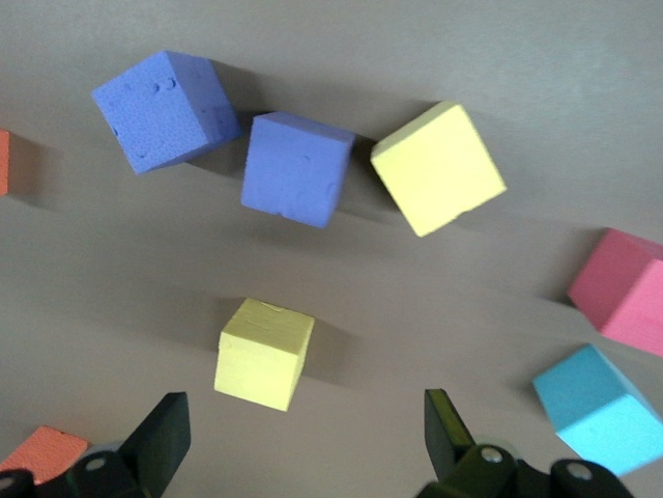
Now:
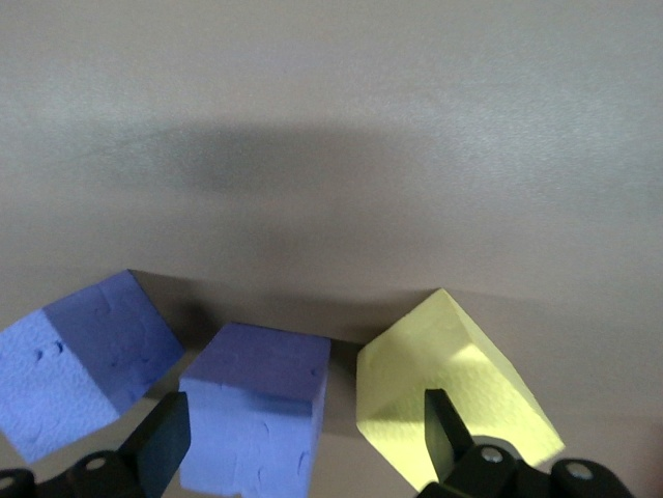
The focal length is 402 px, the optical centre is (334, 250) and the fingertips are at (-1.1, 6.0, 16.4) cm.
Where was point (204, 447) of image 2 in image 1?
[262, 174]
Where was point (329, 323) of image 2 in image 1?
[356, 121]
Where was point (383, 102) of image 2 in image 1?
out of view
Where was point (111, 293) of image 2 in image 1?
[200, 67]
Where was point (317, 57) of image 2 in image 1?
out of view
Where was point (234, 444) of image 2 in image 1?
[284, 173]
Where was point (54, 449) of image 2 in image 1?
[157, 164]
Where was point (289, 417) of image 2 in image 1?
[326, 154]
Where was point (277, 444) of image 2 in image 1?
[314, 174]
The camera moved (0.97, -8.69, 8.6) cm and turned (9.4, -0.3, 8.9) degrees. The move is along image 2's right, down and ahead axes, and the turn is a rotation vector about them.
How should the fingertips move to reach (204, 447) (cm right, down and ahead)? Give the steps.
Same point in image 1: (262, 174)
Lens distortion: small
Without the rotation = (262, 174) rotated by (-9.4, 0.3, -8.9) degrees = (260, 252)
Disparity in y = 252 - 447 = -195 px
Pixels from centre = 252 - 250 = 2 px
Depth = (focal length * move down - pixels from centre * move ahead) / disparity = (402 * (-8.69) - 2 * 8.6) / (-195) = (-3493.38 - 17.2) / (-195) = -3510.58 / (-195) = 18.0 cm
Right of the camera = (x - centre x) * depth / focal length = (204 - 334) * 18.0 / 402 = -5.8 cm
Down from the camera = (y - centre y) * depth / focal length = (447 - 250) * 18.0 / 402 = 8.8 cm
From the fingertips = (right, down, depth) - fingertips = (-5.8, 8.8, 18.0) - (-1.1, 6.0, 16.4) = (-4.7, 2.8, 1.6) cm
Between the fingers? no
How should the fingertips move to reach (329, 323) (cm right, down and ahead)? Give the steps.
Same point in image 1: (356, 121)
Lens distortion: small
Without the rotation = (356, 121) rotated by (-9.4, 0.3, -8.9) degrees = (343, 189)
Disparity in y = 189 - 323 = -134 px
Pixels from centre = 189 - 250 = -61 px
Depth = (focal length * move down - pixels from centre * move ahead) / disparity = (402 * (-8.69) - (-61) * 8.6) / (-134) = (-3493.38 - (-524.6)) / (-134) = -2968.78 / (-134) = 22.2 cm
Right of the camera = (x - centre x) * depth / focal length = (329 - 334) * 22.2 / 402 = -0.3 cm
Down from the camera = (y - centre y) * depth / focal length = (323 - 250) * 22.2 / 402 = 4.0 cm
From the fingertips = (right, down, depth) - fingertips = (-0.3, 4.0, 22.2) - (-1.1, 6.0, 16.4) = (0.8, -2.0, 5.8) cm
Between the fingers? no
